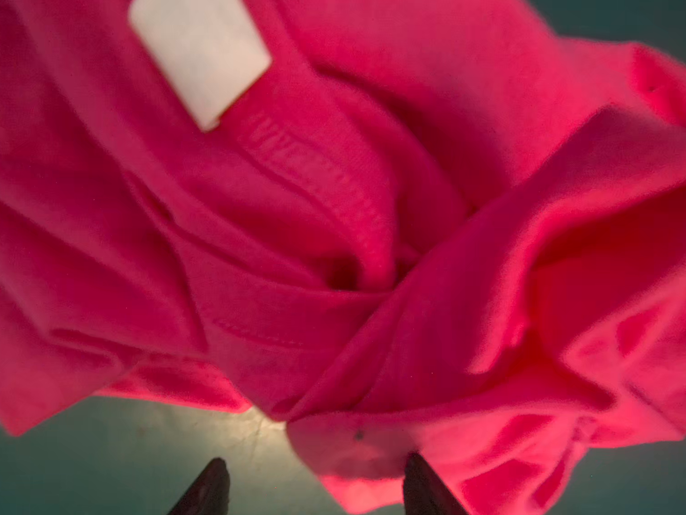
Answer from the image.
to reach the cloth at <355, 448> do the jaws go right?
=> Yes.
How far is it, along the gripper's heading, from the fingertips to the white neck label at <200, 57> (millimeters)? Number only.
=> 25
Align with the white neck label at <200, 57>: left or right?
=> left
